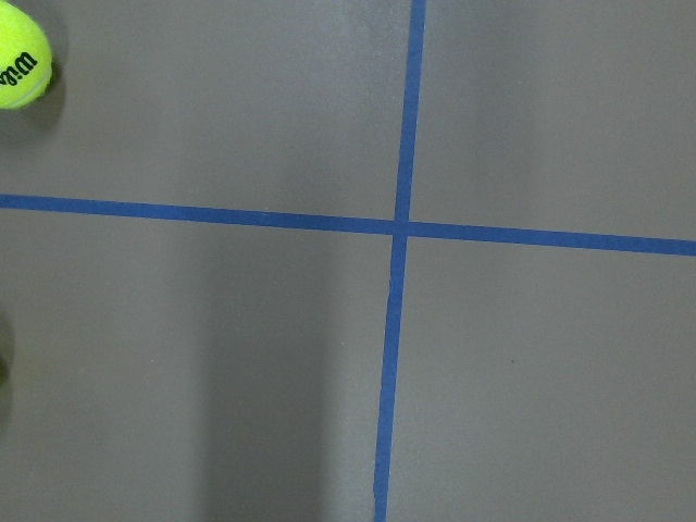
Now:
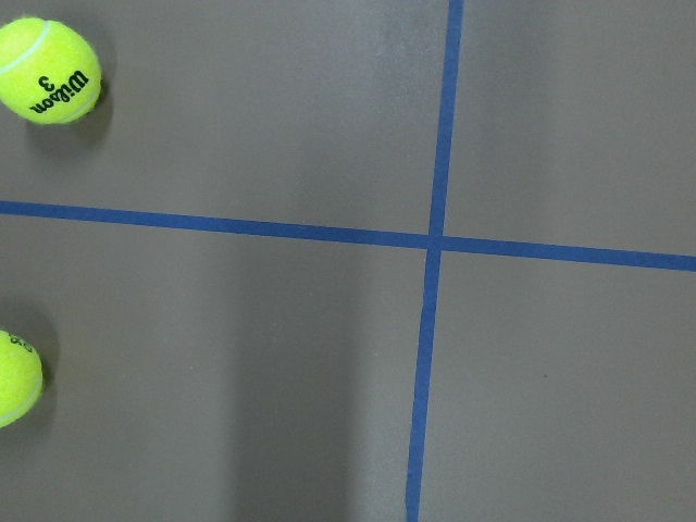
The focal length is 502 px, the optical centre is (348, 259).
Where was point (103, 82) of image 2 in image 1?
[55, 64]
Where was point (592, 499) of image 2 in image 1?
[560, 484]
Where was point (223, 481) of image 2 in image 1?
[188, 475]
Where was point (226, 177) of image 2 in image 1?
[186, 163]
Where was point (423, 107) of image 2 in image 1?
[387, 89]
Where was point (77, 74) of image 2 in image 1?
[24, 56]
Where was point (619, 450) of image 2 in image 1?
[586, 434]
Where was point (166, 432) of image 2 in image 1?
[128, 427]
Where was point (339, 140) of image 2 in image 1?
[302, 124]
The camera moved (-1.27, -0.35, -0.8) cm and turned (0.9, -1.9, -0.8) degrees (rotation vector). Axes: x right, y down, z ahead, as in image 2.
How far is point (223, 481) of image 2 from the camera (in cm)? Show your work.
Match in image 1: (188, 475)
Lens distortion: small
Without the rotation = (188, 475) rotated by (-0.9, 1.9, 0.8) degrees = (202, 480)
Shift in x = 202 - 223 = -21 px
Pixels from centre = 202 - 348 = -146 px
Depth = (focal length · move right - pixels from centre · move ahead) / shift = (502 · (-1.27) - (-146) · (-0.8)) / (-21) = (-637.54 - 116.8) / (-21) = -754.34 / (-21) = 35.9 cm
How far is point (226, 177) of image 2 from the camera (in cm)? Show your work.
Match in image 1: (186, 163)
Lens distortion: small
Without the rotation = (186, 163) rotated by (-0.9, 1.9, 0.8) degrees = (206, 170)
Shift in x = 206 - 226 = -20 px
Pixels from centre = 206 - 348 = -142 px
Depth = (focal length · move right - pixels from centre · move ahead) / shift = (502 · (-1.27) - (-142) · (-0.8)) / (-20) = (-637.54 - 113.6) / (-20) = -751.14 / (-20) = 37.6 cm
